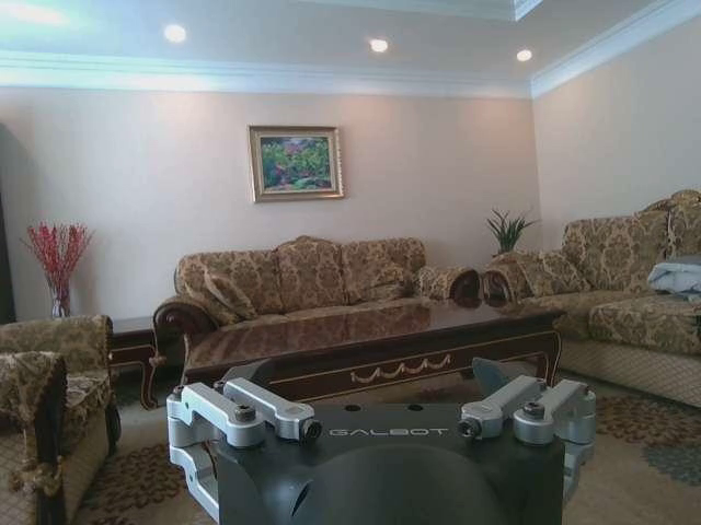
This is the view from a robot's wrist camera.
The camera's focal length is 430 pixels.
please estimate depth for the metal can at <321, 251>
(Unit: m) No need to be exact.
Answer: not in frame
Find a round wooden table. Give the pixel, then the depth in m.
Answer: no round wooden table in view
